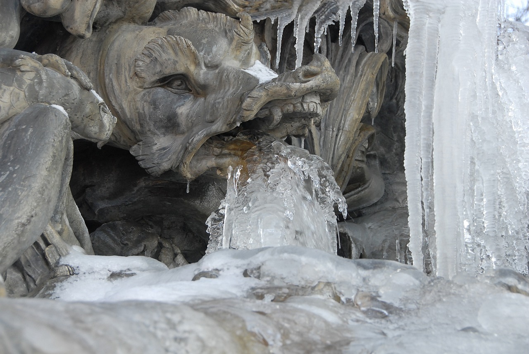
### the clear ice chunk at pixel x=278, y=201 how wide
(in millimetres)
424 millimetres.

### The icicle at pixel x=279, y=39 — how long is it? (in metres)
0.176 metres.

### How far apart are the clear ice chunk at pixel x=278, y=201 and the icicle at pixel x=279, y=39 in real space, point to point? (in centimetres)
65.9 centimetres.

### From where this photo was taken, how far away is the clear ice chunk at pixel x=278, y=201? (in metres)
2.865 metres.

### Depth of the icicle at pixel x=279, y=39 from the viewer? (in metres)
3.227 metres.

